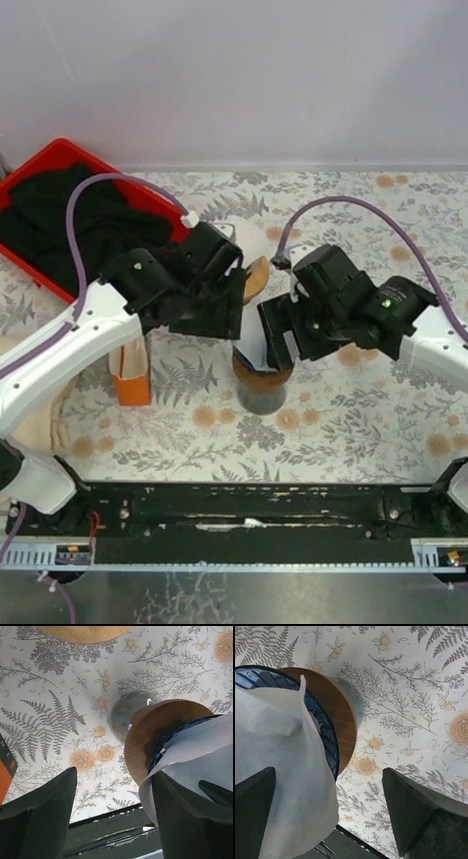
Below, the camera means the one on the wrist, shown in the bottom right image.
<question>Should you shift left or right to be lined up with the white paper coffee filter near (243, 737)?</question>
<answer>Left.</answer>
